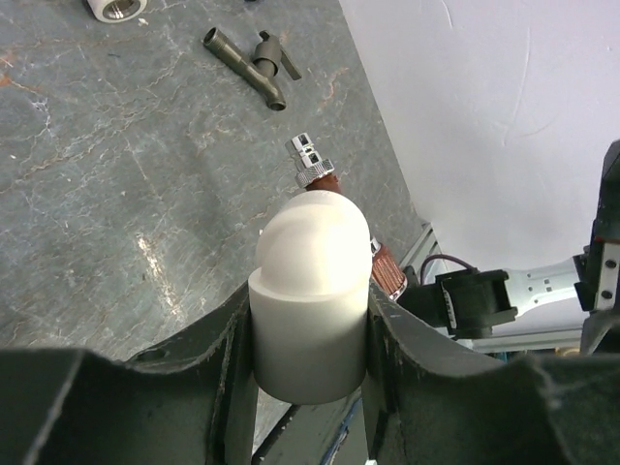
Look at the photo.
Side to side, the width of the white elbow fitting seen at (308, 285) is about 3.3 cm.
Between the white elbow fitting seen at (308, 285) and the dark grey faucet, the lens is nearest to the white elbow fitting.
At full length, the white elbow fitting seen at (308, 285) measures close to 6.6 cm.
